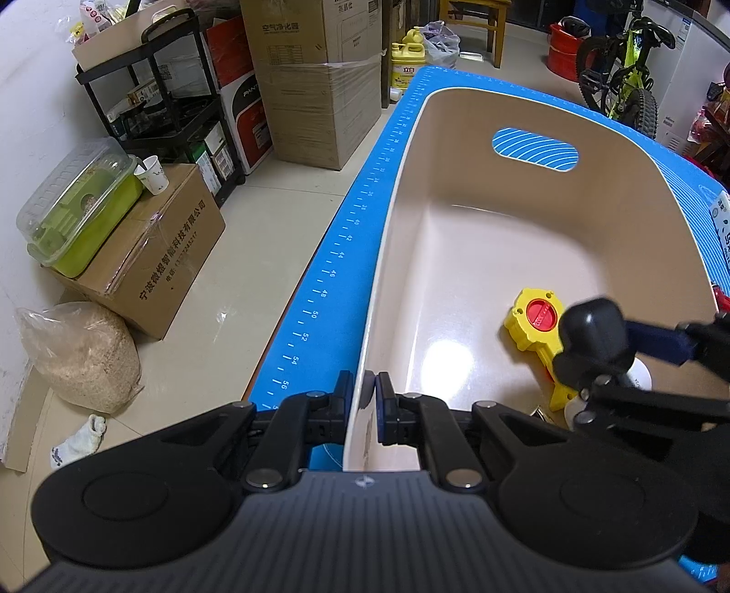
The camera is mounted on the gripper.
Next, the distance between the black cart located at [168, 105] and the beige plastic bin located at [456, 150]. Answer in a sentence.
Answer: I get 718 millimetres.
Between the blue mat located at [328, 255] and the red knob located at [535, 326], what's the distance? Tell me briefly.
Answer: roughly 164 millimetres
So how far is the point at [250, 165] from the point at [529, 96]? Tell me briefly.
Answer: Approximately 845 millimetres.
